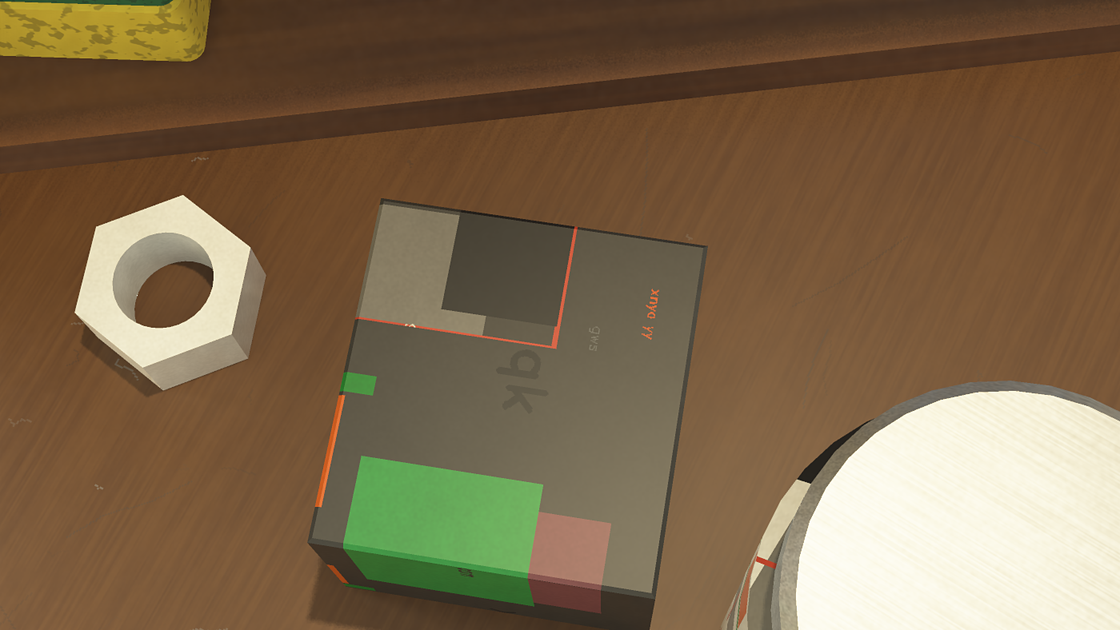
Prompt: what depth is the nut at (150, 251) at
Tell me briefly.
Response: It's about 35.3 cm away.

Prompt: Give the depth of the box at (510, 416) relative to the camera. Tell me briefly.
Response: 30.0 cm.

Prompt: Please verify whether the lens is less than 60 cm from pixel (126, 229).
Response: Yes

Prompt: What's the depth to pixel (911, 396)? Tell me briefly.
Response: Approximately 34.9 cm.

Prompt: Find the distance between the box at (510, 416) and pixel (812, 608). Tell me briefly.
Response: Best guess: 9.1 cm.

